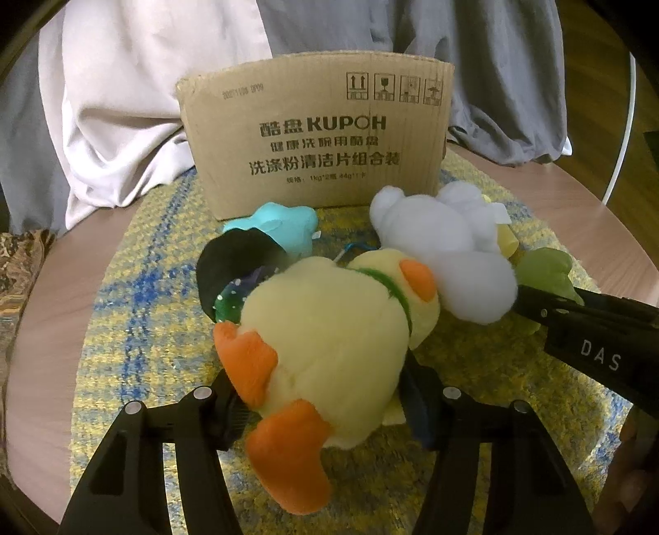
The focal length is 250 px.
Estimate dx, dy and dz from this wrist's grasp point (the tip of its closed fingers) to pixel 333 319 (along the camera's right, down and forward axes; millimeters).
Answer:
(3, -21, -48)

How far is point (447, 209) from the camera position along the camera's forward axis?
0.484 ft

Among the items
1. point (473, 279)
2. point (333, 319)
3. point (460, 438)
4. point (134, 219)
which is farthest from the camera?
point (134, 219)

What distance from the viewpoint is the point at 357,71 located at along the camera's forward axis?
143 millimetres

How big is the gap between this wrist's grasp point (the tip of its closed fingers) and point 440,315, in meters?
0.084

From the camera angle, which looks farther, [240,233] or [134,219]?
[134,219]

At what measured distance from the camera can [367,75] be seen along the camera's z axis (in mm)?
145

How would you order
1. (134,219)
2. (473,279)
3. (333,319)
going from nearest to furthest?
(333,319), (473,279), (134,219)

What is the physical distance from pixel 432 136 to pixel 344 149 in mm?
82

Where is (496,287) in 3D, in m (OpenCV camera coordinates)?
(0.081, 0.004, 0.101)

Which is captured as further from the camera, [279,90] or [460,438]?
[279,90]

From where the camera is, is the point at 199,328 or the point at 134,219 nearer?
the point at 199,328

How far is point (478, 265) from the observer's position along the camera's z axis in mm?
106

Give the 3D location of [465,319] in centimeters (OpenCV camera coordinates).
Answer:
(6.9, 2.0, 11.2)

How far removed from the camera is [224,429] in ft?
0.211

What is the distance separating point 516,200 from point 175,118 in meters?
0.556

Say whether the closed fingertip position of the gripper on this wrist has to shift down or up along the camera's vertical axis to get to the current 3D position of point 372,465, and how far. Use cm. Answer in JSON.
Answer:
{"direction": "down", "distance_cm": 6.0}

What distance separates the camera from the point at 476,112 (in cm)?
38.1

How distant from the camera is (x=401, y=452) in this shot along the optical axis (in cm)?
10.4

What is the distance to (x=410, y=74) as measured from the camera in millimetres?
142

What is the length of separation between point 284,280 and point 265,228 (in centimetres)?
10.8

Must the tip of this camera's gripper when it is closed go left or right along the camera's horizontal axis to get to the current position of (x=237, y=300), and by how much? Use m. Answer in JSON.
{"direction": "left", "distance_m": 0.044}

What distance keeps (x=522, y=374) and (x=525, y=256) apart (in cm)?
7.9

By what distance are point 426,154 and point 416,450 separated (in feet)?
0.757

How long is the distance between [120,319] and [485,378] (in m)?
0.284

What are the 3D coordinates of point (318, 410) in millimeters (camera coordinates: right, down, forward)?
(-2, 40, 69)

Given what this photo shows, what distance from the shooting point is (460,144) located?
1.325 feet
